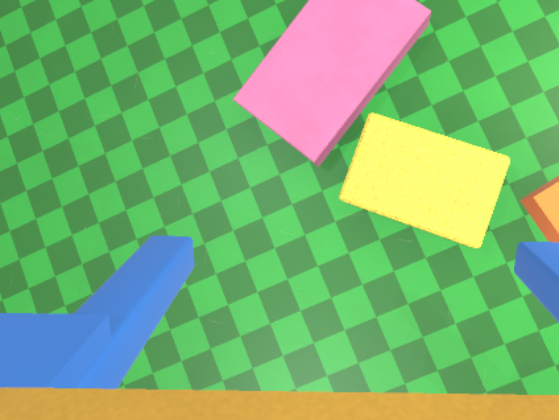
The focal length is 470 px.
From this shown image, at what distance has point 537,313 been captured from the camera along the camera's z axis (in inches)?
12.02

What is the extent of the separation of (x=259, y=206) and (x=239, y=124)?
0.064 metres

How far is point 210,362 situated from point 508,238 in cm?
23.1

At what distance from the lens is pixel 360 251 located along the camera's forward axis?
0.335 m

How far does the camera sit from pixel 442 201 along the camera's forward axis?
29.3 cm

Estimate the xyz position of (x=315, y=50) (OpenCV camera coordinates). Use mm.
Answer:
(26, -111, 322)

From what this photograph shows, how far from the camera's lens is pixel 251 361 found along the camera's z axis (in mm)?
351

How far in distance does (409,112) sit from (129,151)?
0.712ft

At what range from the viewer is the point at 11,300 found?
0.398m

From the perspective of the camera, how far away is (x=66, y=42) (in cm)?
39.6

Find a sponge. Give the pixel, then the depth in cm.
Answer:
(425, 180), 29.6 cm

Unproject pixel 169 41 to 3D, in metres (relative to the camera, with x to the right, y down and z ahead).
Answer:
(-0.086, -0.133, 0.375)

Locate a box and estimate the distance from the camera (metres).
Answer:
(332, 58), 0.319 metres

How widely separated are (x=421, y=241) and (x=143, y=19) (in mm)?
277

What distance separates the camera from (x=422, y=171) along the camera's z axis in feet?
0.974

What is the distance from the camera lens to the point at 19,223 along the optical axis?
1.311 ft
